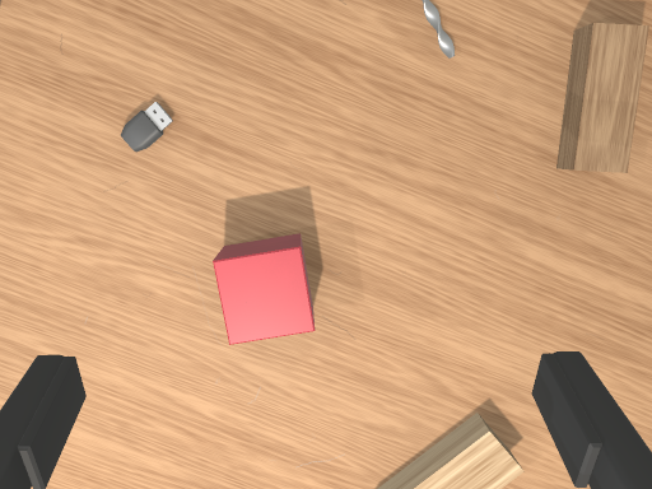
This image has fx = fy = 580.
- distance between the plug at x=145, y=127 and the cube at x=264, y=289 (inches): 4.5
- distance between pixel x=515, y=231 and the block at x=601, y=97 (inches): 3.4
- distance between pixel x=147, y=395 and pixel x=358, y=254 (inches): 6.3
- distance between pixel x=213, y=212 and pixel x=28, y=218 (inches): 4.4
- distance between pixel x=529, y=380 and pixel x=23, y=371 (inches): 12.5
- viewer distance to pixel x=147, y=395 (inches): 14.2
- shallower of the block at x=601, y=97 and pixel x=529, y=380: block at x=601, y=97
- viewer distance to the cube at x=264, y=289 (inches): 12.0
